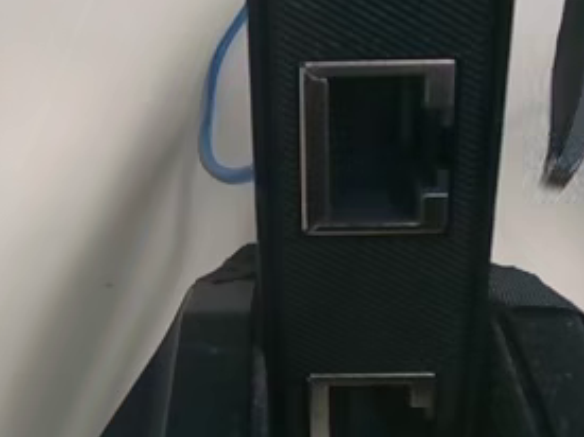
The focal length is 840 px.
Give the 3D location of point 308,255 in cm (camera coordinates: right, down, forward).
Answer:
(0.1, 0.3, 7.3)

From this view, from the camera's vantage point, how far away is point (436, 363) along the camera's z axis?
7.5 cm

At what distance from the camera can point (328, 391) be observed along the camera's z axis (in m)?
0.077

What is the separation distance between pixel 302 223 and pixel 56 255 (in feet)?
0.718

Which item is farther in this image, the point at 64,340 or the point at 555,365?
the point at 64,340

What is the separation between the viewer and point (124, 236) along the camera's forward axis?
292mm

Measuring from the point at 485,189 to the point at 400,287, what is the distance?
11 millimetres

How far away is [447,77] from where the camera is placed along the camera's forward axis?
6.9 centimetres

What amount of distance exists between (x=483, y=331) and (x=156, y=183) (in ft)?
0.831

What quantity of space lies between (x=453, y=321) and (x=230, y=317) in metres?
0.020

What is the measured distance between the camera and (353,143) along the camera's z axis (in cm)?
7.1

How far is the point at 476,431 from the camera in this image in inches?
3.05

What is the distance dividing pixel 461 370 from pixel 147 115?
0.286m

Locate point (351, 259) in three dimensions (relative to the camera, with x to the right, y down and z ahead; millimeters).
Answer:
(5, 4, 72)

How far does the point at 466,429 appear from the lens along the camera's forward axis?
0.254 feet

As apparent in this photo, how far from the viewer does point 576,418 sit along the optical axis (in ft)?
0.215

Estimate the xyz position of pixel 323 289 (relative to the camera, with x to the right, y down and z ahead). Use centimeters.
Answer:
(0.3, 0.6, 7.3)

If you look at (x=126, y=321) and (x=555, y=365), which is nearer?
(x=555, y=365)

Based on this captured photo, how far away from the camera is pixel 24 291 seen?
0.860ft

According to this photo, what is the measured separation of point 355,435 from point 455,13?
0.039m
